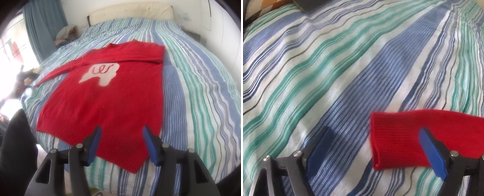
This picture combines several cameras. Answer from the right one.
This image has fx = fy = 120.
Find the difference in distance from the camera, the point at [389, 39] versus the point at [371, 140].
Roughly 5.3 centimeters farther from the camera.
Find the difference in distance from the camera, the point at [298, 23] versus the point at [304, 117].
Roughly 3.6 centimeters farther from the camera.
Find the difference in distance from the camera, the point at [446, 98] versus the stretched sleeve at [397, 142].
Roughly 3.7 centimeters farther from the camera.
